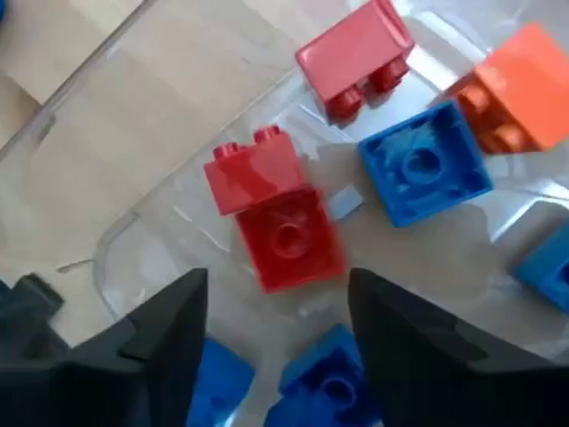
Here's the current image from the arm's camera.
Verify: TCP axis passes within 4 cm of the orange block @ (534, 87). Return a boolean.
false
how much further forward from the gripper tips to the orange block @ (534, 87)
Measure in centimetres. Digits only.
2.0
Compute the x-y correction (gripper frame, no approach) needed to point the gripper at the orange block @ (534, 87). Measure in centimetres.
right 7.3, then up 5.2
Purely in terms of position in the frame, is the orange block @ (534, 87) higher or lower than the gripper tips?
higher
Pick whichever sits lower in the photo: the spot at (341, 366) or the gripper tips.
the spot at (341, 366)
